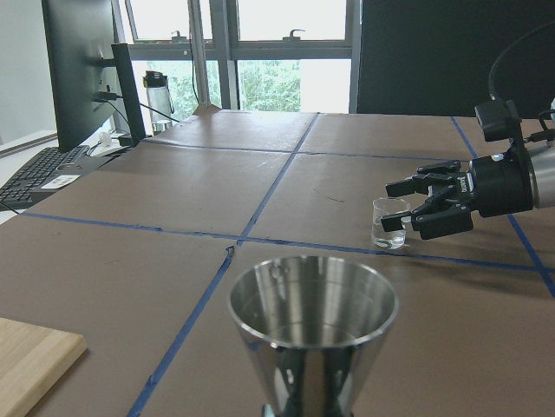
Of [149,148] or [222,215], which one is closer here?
[222,215]

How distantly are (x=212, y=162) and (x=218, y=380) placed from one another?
59.7 cm

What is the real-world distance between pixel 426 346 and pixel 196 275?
282 mm

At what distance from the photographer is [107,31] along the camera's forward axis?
107.6 cm

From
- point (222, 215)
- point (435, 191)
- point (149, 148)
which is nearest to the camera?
point (435, 191)

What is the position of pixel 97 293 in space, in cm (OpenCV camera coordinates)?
(-21.9, 10.0, 48.9)

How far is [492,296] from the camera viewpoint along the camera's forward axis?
0.465 meters

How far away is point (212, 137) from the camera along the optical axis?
42.12 inches

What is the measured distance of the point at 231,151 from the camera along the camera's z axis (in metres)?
0.962

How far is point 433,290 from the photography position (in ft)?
1.567

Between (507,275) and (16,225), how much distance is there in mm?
725

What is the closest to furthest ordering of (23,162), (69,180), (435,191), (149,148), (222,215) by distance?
1. (435,191)
2. (222,215)
3. (69,180)
4. (149,148)
5. (23,162)

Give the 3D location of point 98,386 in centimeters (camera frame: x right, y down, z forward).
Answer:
(-16.4, 16.0, 36.7)

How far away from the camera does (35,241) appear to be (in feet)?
1.980

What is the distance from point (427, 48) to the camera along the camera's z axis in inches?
60.88

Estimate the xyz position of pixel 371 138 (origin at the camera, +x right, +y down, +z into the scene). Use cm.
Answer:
(23.8, -18.4, 102.8)

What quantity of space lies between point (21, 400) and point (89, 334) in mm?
97

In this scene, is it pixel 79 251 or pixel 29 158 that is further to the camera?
pixel 29 158

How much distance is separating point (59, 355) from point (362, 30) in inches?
61.60

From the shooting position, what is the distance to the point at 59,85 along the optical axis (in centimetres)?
81.2

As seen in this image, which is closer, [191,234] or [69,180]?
[191,234]

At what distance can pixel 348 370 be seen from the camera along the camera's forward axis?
18.9cm

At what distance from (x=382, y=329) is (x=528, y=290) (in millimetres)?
371
